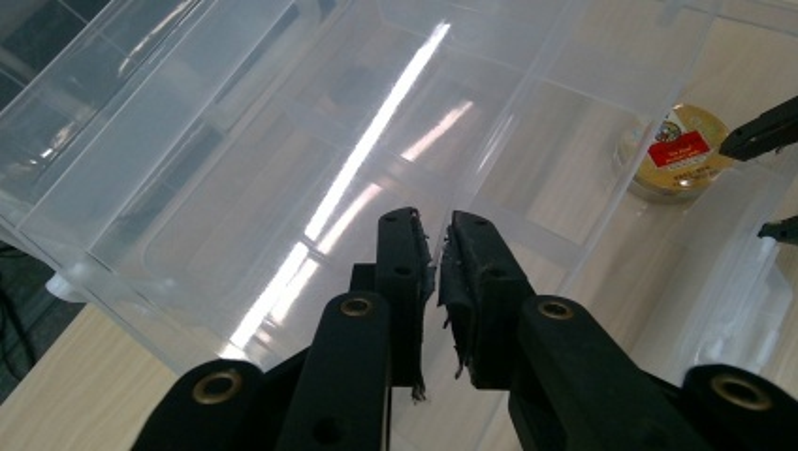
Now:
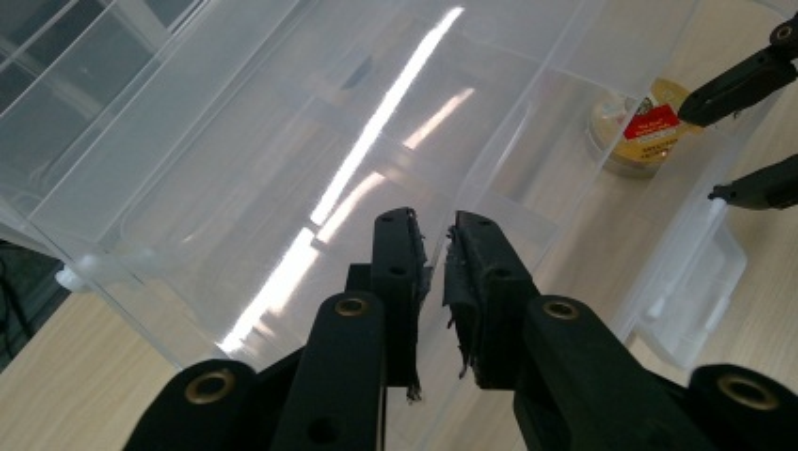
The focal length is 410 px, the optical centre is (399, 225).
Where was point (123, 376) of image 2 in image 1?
[136, 394]
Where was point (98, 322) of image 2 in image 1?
[109, 339]
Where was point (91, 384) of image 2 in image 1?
[104, 402]
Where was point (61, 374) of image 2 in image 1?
[73, 392]
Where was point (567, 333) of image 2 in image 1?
on the gripper
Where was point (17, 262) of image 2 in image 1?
[13, 271]
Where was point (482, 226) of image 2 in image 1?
on the gripper
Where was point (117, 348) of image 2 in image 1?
[129, 366]
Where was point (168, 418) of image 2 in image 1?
on the gripper
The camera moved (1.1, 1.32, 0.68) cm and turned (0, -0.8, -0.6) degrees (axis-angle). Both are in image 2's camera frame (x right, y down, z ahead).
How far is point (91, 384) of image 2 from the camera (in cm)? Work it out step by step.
In image 1: (104, 402)
Lens distortion: small
Corrected for the turn = (104, 402) rotated by (0, 0.8, 0.6) degrees = (111, 397)
Disparity in x = 111 - 91 = 20 px
Pixels from centre = 111 - 399 = -288 px
Depth = (focal length * move right - pixels from centre * move ahead) / disparity = (410 * 1.1 - (-288) * 0.68) / 20 = (451 - (-195.84)) / 20 = 646.84 / 20 = 32.3 cm
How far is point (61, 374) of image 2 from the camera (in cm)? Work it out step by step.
In image 1: (73, 392)
Lens distortion: small
Corrected for the turn = (73, 392) rotated by (0, 0.8, 0.6) degrees = (81, 387)
Disparity in x = 81 - 61 = 20 px
Pixels from centre = 81 - 399 = -318 px
Depth = (focal length * move right - pixels from centre * move ahead) / disparity = (410 * 1.1 - (-318) * 0.68) / 20 = (451 - (-216.24)) / 20 = 667.24 / 20 = 33.4 cm
